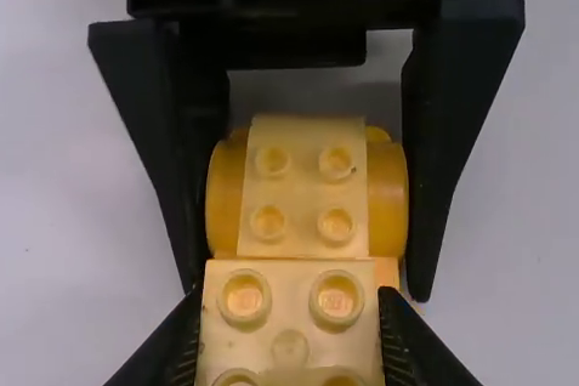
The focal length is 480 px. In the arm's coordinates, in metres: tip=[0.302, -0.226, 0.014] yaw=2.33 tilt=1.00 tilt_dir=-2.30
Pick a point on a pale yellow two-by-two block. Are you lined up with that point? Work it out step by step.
Pale yellow two-by-two block: pixel (290, 350)
Where the gripper would land, going straight down: (290, 317)
Gap right in the image ≈ 0.002 m
Gap up in the image ≈ -0.007 m
Image right, in the arm's axes = (cos(yaw), sin(yaw)) = (cos(2.33), sin(2.33)) = (-0.688, 0.725)
Image up, in the arm's axes = (-sin(yaw), cos(yaw)) = (-0.725, -0.688)
Move = gap right · image right + gap up · image up = 0.002 · (-0.688, 0.725) + (-0.007) · (-0.725, -0.688) = (0.004, 0.006) m
New position = tip + move = (0.302, -0.226) + (0.004, 0.006) = (0.306, -0.220) m
Length of the move = √(0.004² + 0.006²) = 0.007 m
Lined up (within 0.02 m)? 0.007 < 0.02, so yes
